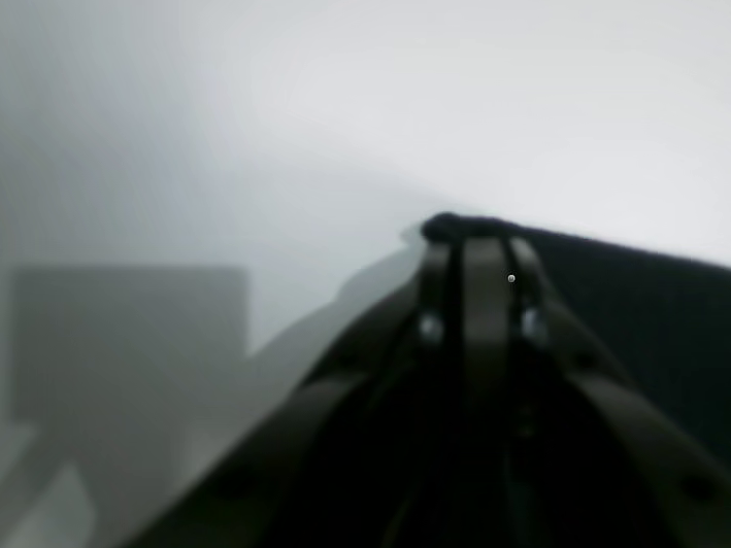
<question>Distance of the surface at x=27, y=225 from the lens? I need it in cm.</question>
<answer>13.4</answer>
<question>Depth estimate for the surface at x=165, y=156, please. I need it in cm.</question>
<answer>13.0</answer>
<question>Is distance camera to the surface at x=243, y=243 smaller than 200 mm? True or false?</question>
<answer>True.</answer>
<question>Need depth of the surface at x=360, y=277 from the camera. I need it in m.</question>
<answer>0.126</answer>
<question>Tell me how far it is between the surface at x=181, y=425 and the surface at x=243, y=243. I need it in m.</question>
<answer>0.042</answer>
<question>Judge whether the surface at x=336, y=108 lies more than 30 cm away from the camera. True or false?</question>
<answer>False.</answer>
